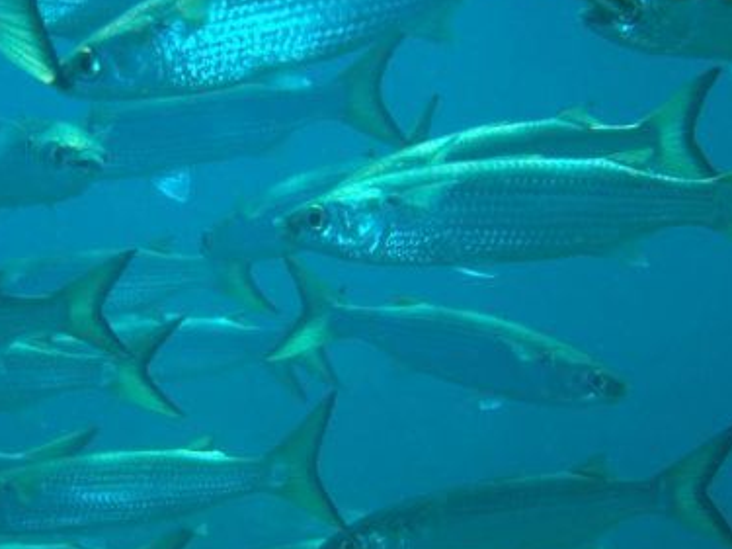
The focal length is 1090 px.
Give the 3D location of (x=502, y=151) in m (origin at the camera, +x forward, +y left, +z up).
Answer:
(6.42, -0.72, 0.70)

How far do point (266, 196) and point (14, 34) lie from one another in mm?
4193

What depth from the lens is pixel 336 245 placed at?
4732 millimetres

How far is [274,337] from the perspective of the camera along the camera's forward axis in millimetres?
9451

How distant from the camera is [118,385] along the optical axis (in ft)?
18.5

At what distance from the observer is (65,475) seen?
5.92 metres

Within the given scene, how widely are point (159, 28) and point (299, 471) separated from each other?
2664 millimetres

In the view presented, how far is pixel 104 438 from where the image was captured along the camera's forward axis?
84.7 ft

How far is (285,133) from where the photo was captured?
7565 millimetres

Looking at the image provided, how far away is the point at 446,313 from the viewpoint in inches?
276

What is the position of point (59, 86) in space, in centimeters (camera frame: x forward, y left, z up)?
(404, 117, 72)

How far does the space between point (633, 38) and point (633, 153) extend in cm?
119

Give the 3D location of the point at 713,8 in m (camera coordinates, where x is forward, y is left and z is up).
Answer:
(4.75, -1.34, 1.07)

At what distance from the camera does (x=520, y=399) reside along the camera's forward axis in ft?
22.7

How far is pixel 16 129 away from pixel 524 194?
107 inches

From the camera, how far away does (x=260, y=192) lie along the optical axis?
847 cm
